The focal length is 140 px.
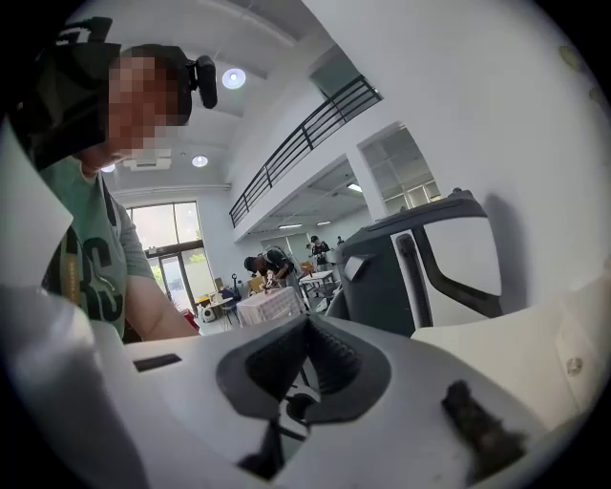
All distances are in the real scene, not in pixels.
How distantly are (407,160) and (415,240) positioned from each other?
4001mm

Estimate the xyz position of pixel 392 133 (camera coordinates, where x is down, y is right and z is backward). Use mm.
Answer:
(-1738, 1311, -1713)

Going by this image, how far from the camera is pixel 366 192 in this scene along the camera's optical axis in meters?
2.00

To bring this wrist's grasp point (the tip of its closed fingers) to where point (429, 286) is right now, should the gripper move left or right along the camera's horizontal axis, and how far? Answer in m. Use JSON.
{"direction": "right", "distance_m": 0.401}

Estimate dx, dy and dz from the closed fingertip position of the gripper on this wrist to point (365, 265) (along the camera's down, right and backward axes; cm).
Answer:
(2.5, 21.9, -40.8)

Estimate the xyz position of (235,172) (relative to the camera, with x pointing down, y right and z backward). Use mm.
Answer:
(-2671, -2683, -4637)

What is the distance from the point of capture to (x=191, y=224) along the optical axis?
441.9 cm

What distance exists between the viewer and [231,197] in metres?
5.26

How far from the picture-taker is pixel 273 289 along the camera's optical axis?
200.6 cm

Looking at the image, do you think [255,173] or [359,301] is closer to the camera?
[359,301]

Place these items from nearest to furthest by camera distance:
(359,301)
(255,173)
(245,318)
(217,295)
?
(359,301) → (245,318) → (217,295) → (255,173)

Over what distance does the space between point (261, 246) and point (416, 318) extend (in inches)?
237.27

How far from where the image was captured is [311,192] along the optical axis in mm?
3700

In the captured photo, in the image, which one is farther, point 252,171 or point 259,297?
point 252,171

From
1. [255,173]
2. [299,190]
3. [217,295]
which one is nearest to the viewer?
[217,295]

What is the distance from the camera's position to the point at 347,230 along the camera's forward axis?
16.872 ft

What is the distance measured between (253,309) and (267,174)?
11.215 ft

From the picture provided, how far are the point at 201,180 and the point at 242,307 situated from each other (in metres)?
5.38

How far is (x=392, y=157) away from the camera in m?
2.64

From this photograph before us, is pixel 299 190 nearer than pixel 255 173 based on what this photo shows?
Yes

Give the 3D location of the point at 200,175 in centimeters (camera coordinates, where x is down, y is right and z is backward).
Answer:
(-269.5, -417.9, -446.9)

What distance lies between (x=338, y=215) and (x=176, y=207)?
6242 millimetres

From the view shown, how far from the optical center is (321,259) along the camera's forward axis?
13.023 ft

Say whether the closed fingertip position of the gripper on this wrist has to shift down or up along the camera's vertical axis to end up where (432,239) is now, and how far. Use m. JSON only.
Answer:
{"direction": "up", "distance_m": 0.071}

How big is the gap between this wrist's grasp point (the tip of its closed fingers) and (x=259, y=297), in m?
1.97

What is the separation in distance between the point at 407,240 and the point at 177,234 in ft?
19.96

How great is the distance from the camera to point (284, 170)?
3272 millimetres
